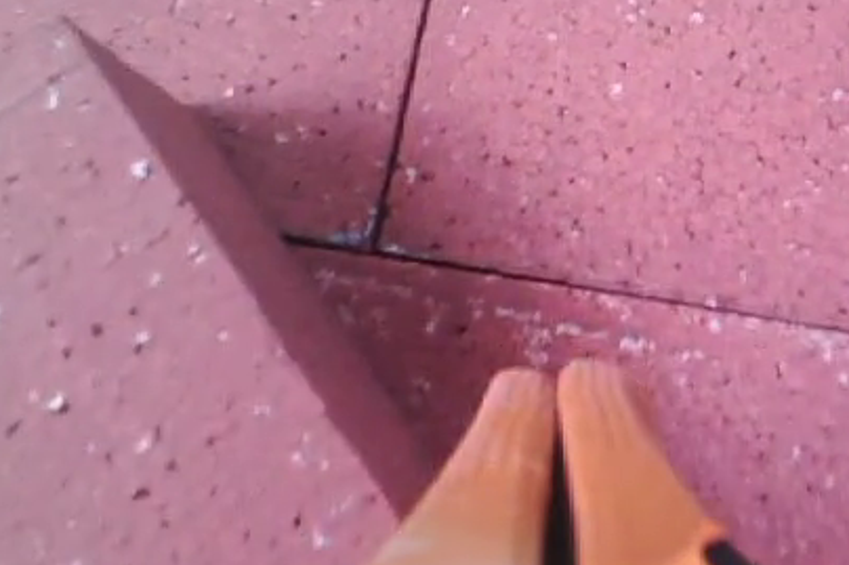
Q: Relative to the gripper, how far over to the left or right is the flat bricks at <843, 68>?
A: right by 2.2 inches
B: left by 2.2 inches
A: A
Q: Depth to the flat bricks at <843, 68>, please.
A: 1.7 inches
B: 8.1 inches
C: 4.8 inches
D: 2.8 inches
A: B
